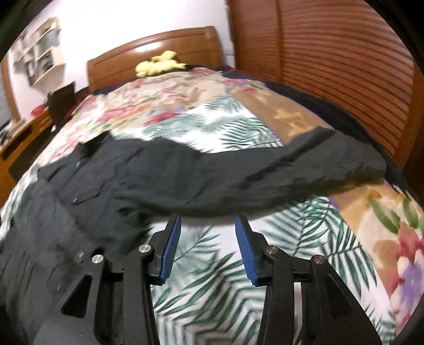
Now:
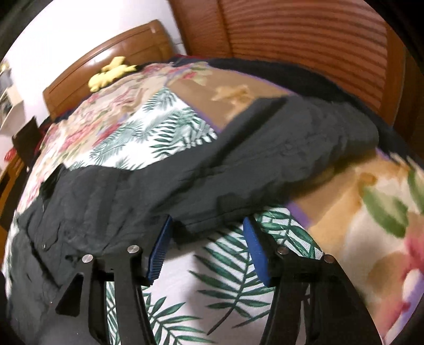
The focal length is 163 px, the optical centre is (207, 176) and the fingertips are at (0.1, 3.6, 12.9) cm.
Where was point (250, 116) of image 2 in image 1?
[314, 137]
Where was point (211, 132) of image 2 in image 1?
[277, 141]
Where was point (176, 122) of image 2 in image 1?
[244, 126]
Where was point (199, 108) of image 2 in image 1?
[265, 121]
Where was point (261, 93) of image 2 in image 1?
[314, 123]
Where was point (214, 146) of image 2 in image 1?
[288, 150]
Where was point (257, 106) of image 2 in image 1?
[318, 132]
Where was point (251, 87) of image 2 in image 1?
[304, 116]
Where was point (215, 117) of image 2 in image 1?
[279, 131]
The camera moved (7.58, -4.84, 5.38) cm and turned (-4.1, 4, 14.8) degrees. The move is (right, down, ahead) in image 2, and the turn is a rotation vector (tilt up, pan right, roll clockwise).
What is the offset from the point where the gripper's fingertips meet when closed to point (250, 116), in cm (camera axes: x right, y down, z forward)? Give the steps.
In image 1: (314, 137)
Lens distortion: too large to triangulate
Depth ≈ 14.2 cm
Right of the camera ≈ 4.1 cm
Down from the camera ≈ -5.6 cm
Offset = (right, down, depth) − fingertips = (4.1, -5.6, 14.2) − (0.1, 3.6, 12.9) = (4.0, -9.2, 1.3) cm
If I closed now, would that point be between the fingertips? no
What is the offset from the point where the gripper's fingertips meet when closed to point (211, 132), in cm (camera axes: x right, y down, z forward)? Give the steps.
In image 1: (277, 141)
Lens distortion: too large to triangulate
Depth ≈ 20.5 cm
Right of the camera = (x − centre x) × depth ÷ focal length = (211 − 207) × 20.5 ÷ 163 = 0.5 cm
Down from the camera = (y − centre y) × depth ÷ focal length = (132 − 176) × 20.5 ÷ 163 = -5.5 cm
Offset = (right, down, depth) − fingertips = (0.5, -5.5, 20.5) − (0.1, 3.6, 12.9) = (0.4, -9.1, 7.6) cm
If I closed now, would that point be between the fingertips? no
